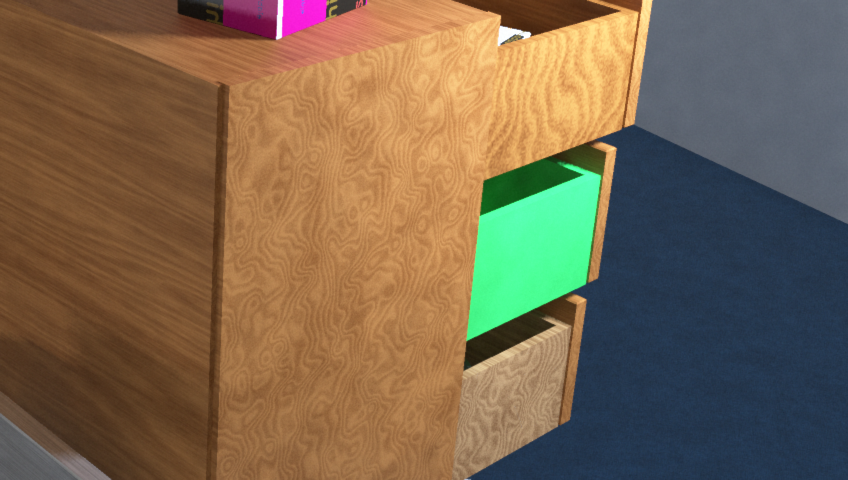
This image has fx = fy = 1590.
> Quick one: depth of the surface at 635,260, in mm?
About 3683mm.
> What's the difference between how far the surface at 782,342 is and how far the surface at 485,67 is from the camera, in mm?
About 2424mm.
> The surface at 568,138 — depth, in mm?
About 1070mm.
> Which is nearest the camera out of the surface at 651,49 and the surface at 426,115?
The surface at 426,115.
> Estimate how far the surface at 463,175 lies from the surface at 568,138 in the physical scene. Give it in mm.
About 131mm.
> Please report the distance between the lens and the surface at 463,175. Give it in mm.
About 965mm.
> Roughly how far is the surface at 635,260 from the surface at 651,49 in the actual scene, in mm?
About 930mm.
